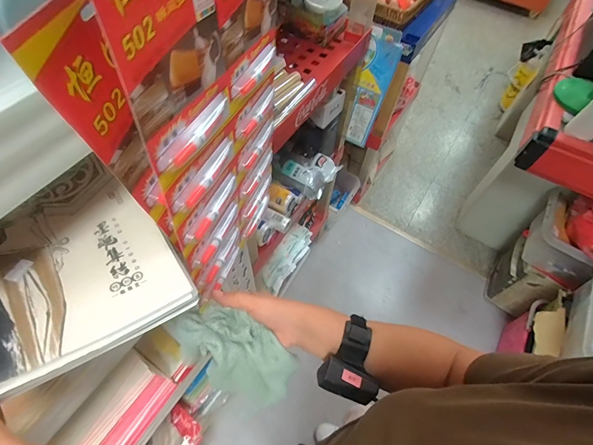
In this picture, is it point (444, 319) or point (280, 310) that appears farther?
point (444, 319)

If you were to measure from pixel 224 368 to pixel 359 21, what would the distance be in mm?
732

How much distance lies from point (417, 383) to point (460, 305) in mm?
1170

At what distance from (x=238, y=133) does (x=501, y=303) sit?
1.406m

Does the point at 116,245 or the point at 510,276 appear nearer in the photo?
the point at 116,245

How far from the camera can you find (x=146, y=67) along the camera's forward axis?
0.702 ft

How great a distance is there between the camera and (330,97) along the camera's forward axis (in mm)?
840

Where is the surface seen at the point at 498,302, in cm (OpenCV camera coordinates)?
(83.9, 33.1, 136.7)

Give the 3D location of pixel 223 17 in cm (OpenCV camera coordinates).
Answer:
(-6.1, -17.2, 27.6)

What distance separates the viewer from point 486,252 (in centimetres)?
154.5

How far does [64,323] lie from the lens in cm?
26.8

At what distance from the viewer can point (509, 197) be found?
134.9cm

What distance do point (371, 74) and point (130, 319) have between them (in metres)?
0.819

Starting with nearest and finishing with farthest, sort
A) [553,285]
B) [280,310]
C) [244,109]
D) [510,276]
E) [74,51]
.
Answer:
[74,51], [244,109], [280,310], [553,285], [510,276]

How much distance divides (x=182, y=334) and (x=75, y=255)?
0.176 m

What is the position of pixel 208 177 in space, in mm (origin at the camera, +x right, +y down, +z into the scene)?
(-86, -44, 322)

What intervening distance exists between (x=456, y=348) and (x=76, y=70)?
0.453 metres

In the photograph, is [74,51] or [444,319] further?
[444,319]

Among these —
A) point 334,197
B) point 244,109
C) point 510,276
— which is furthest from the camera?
point 334,197

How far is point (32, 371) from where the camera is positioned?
0.243 m

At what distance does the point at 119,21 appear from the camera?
0.185 metres

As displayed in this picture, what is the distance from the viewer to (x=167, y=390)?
68.4cm

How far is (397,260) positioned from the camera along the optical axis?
5.012 ft
